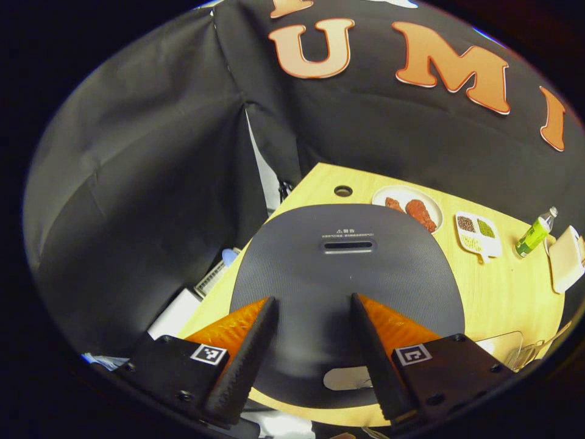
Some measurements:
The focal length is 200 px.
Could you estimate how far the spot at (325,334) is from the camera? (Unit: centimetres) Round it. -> 13
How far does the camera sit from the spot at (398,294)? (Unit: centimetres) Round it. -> 14
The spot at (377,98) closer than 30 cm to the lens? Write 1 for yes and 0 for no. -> 0
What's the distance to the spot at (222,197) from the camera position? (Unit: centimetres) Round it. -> 88
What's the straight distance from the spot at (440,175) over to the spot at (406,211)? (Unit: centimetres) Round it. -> 22
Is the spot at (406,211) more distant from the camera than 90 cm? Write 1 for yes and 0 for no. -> 0
